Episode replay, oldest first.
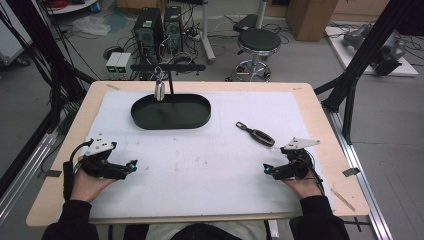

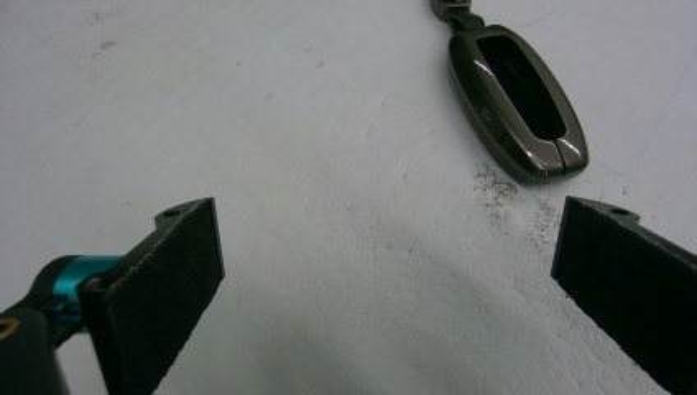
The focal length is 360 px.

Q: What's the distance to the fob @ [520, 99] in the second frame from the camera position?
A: 15.1 cm.
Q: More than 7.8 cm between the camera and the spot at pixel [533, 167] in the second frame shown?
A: Yes.
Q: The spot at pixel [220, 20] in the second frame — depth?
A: 21.1 cm.
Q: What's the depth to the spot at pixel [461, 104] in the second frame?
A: 16.8 cm.
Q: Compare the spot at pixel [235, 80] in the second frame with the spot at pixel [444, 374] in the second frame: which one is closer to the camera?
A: The spot at pixel [444, 374] in the second frame.
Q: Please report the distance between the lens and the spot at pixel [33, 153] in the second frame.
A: 16.6 cm.
